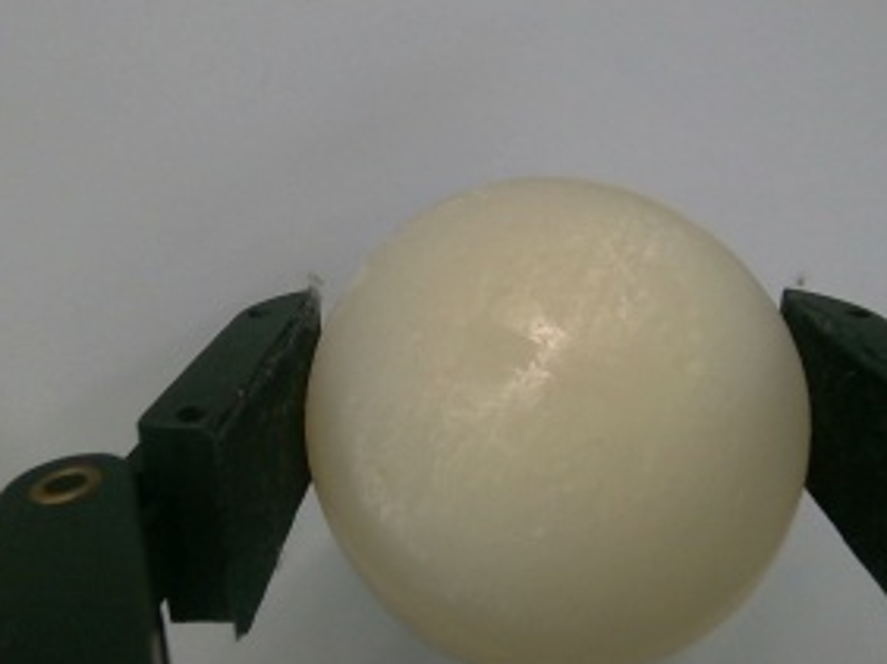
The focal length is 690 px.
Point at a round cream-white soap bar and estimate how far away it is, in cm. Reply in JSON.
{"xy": [561, 398], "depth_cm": 7.5}
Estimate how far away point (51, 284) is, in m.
0.18
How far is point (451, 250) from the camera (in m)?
0.08
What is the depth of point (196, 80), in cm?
21.2
